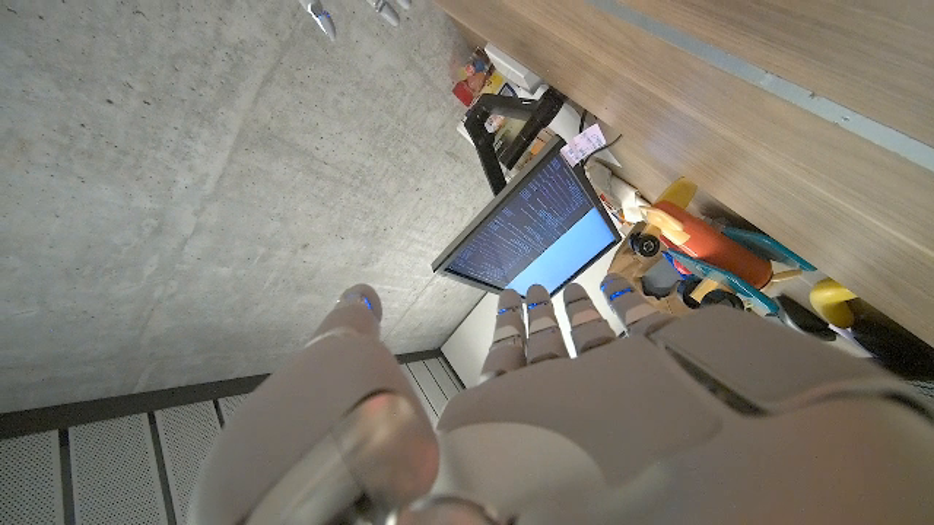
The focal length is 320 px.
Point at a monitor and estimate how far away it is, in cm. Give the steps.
Position in the image: (540, 234)
Edges: (486, 289), (590, 185)
Size in pixels = √((590 - 486)² + (289 - 185)²) = 147 px
Actual size ≈ 35.7 cm
Distance = focal length · actual size / size in pixels = 320 · 35.7 / 147 = 77.7 cm
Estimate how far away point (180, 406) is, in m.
1.22
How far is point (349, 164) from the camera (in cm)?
110.0
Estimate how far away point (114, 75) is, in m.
0.66
